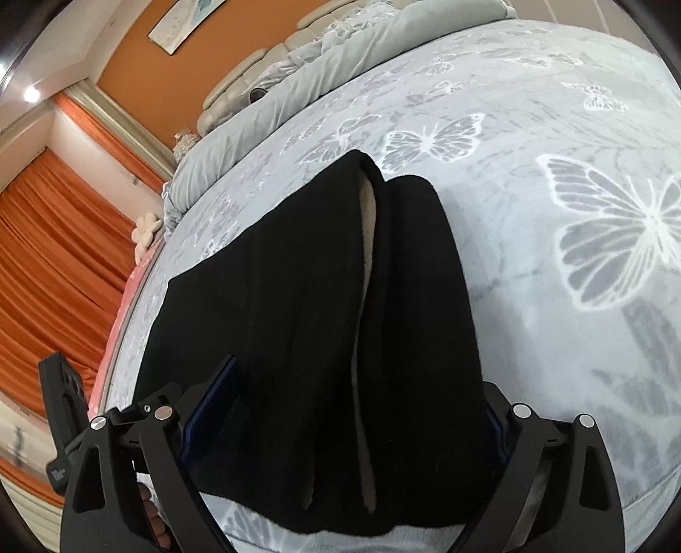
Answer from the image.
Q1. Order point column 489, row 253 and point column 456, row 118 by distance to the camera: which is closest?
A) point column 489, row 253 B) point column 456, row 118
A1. A

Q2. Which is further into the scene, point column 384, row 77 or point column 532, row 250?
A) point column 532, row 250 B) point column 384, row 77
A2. B

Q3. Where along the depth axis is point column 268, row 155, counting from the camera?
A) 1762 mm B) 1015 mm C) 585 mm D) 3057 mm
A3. C

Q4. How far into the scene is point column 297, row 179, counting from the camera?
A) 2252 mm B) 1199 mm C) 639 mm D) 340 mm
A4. D

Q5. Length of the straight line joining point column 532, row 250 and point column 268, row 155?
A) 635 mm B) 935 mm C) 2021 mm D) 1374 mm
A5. A

